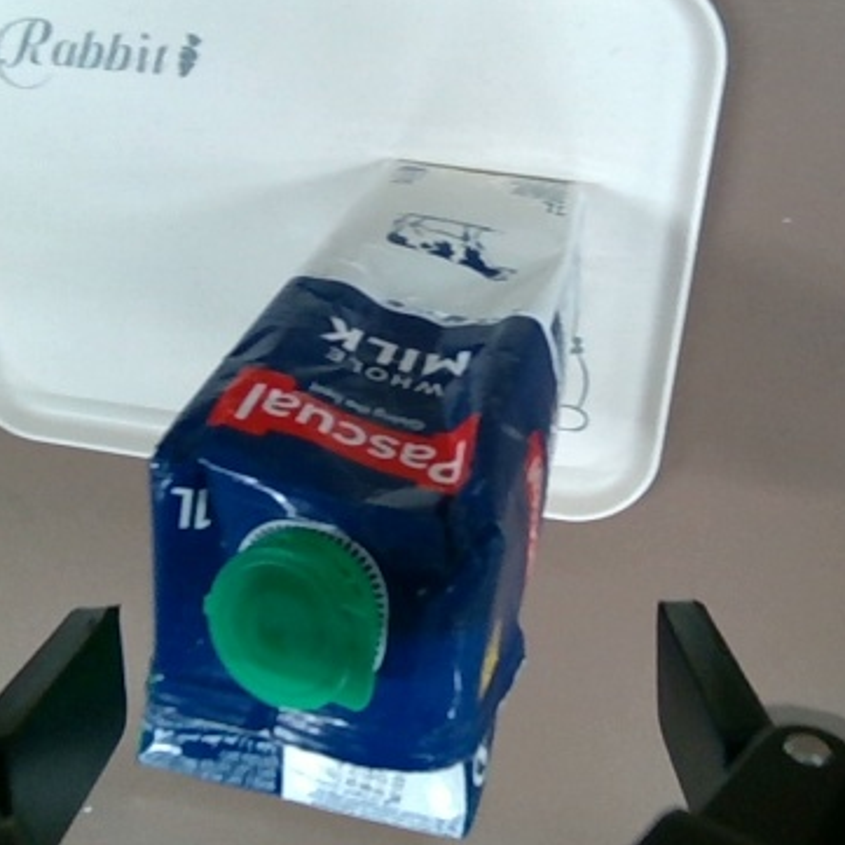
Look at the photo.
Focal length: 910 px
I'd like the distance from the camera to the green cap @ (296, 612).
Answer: 0.162 m
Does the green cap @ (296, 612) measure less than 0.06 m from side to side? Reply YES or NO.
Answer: YES
